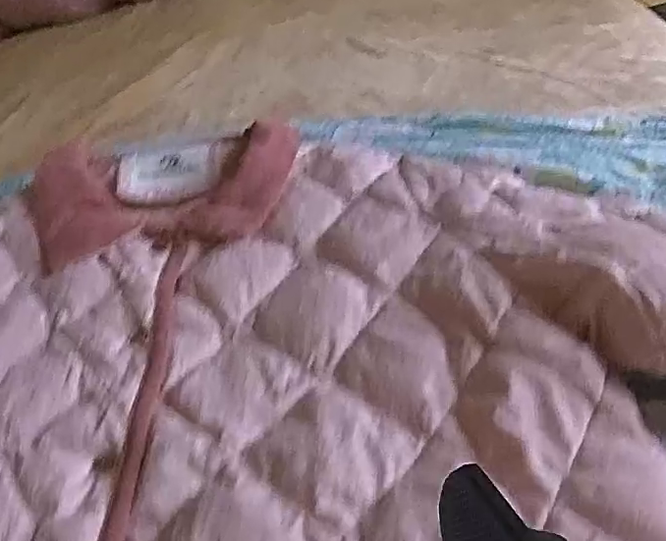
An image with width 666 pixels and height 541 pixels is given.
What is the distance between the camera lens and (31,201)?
0.47 meters

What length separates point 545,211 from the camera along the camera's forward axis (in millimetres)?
383

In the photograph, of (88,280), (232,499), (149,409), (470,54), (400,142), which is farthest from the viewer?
(470,54)

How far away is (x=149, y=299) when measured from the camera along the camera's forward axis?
376mm

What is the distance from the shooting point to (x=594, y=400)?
27.6 cm

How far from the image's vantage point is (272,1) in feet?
3.34

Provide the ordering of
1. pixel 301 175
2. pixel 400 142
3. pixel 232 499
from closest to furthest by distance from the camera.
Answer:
pixel 232 499, pixel 301 175, pixel 400 142

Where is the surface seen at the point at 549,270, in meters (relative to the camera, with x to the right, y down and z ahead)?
(0.123, -0.001, 0.325)

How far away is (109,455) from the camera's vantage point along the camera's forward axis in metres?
0.28

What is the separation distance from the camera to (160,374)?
32.8 cm

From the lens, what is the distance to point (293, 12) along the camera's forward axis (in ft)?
3.07

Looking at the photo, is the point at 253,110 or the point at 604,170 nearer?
the point at 604,170

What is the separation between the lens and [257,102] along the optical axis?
65.6 centimetres

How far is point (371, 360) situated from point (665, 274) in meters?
0.17

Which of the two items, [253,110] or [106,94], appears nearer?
[253,110]

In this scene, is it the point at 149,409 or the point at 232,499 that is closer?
the point at 232,499

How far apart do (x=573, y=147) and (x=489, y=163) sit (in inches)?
4.02

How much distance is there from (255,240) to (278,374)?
128 millimetres

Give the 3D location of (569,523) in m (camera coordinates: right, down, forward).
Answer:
(0.103, 0.101, 0.222)

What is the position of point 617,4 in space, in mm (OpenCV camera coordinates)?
(488, -428, 843)

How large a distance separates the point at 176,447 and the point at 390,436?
4.12 inches

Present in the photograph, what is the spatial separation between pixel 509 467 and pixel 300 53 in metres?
0.65

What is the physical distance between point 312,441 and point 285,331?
8.8 cm
